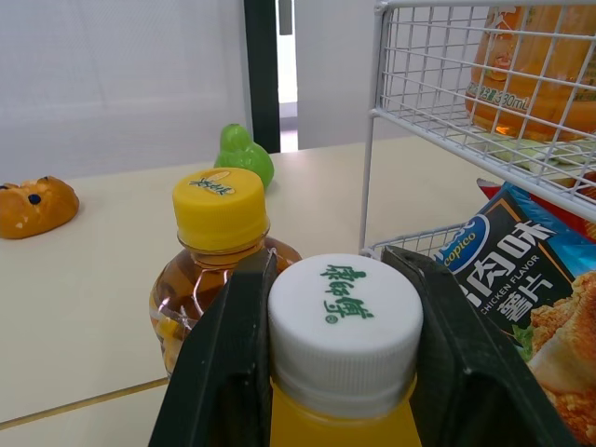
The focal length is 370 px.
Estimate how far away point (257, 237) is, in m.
0.12
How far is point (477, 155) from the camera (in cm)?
16.0
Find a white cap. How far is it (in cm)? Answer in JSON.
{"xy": [346, 312], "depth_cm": 6.9}
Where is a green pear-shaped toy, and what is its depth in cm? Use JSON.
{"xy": [238, 151], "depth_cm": 43.3}
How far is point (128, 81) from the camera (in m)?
0.61
